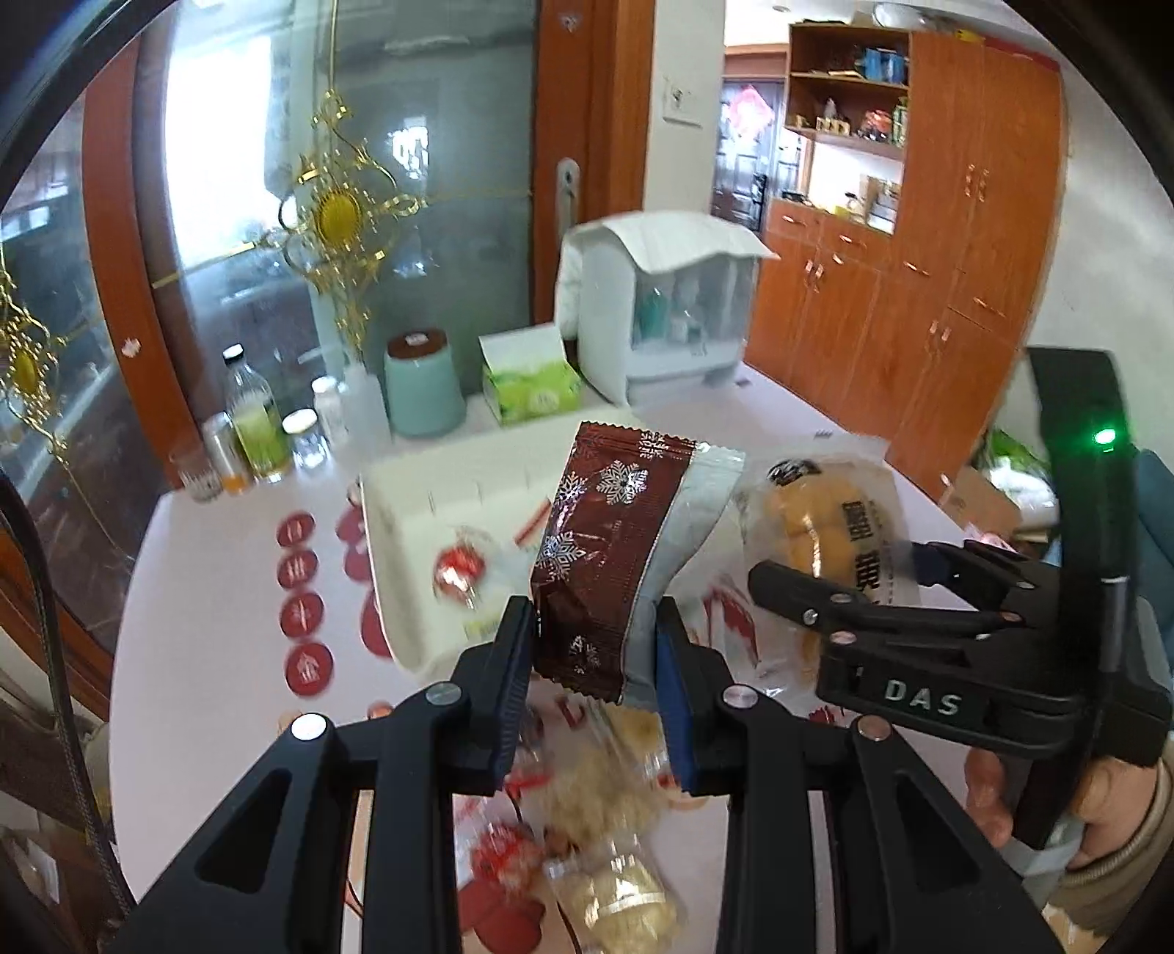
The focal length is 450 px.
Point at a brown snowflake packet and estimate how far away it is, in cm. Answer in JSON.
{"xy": [637, 501], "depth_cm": 11.2}
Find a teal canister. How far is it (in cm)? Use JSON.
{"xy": [425, 402], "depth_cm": 58.8}
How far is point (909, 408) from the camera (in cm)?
157.3
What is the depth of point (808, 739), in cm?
6.5
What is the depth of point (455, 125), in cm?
45.4
